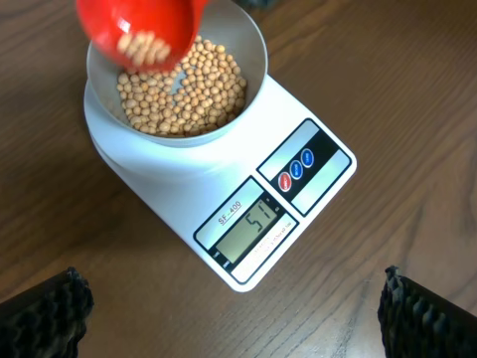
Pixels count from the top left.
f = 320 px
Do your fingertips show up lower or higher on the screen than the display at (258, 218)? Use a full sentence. The fingertips are lower in the image.
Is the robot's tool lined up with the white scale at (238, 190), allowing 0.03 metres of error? No.
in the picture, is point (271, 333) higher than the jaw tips No.
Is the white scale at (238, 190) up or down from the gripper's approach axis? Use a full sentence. To aim directly at the white scale at (238, 190), the end effector must shift, in its own frame, down.
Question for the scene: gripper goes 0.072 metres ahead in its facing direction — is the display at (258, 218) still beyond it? Yes.
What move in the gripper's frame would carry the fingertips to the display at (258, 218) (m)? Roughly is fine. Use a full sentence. Using the gripper's own axes, the move from the fingertips to the display at (258, 218) is 0.02 metres right, 0.07 metres down and 0.15 metres forward.
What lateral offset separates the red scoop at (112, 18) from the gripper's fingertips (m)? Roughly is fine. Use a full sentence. The left-right offset of the red scoop at (112, 18) with respect to the end effector is 0.07 metres left.
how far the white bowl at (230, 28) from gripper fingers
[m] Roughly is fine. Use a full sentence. From the end effector fingertips to the white bowl at (230, 28) it is 0.21 metres.
